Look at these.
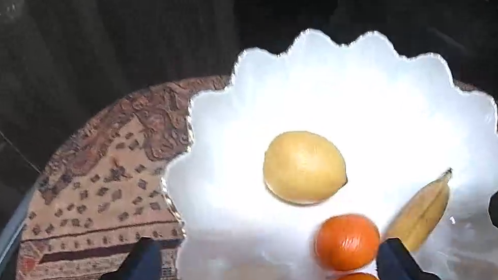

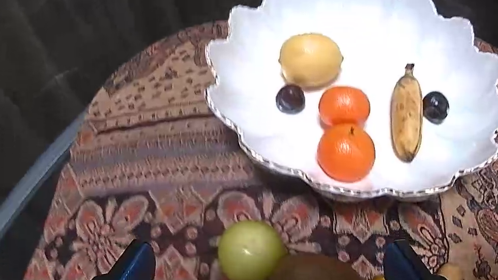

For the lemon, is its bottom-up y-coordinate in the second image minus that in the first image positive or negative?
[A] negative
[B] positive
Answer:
B
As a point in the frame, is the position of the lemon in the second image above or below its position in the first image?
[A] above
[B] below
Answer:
A
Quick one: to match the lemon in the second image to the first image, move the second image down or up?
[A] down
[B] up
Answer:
A
